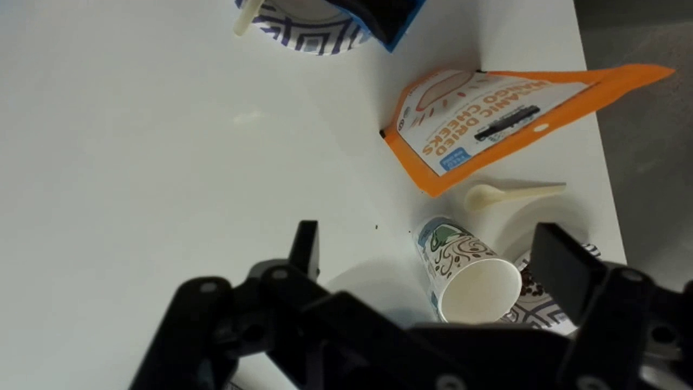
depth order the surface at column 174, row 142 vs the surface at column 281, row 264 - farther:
The surface at column 174, row 142.
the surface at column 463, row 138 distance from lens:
28.3 cm.
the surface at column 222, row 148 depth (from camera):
40.0 cm.
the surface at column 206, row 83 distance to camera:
37.0 cm.
